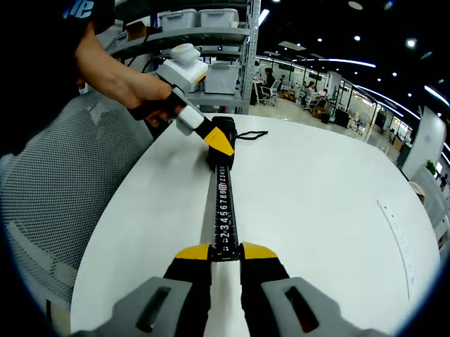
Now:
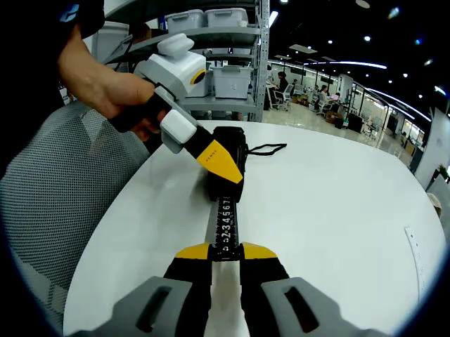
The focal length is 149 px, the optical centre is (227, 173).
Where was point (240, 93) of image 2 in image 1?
[228, 88]
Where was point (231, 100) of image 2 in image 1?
[219, 95]
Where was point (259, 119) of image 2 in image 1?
[245, 113]
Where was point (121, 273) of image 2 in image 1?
[139, 223]
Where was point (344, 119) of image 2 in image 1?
[330, 115]
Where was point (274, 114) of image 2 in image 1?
[261, 108]
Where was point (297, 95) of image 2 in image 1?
[285, 90]
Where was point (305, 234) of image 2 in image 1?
[281, 191]
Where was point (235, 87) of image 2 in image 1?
[223, 83]
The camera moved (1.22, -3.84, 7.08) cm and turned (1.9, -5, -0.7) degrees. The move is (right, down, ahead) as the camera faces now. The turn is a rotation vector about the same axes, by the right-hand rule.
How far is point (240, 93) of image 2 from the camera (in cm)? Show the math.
Same point in image 1: (228, 88)
Lens distortion: too large to triangulate
Depth by eye: about 99.8 cm
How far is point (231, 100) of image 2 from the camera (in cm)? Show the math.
Same point in image 1: (219, 95)
Lens distortion: too large to triangulate
Depth by eye: about 101.2 cm
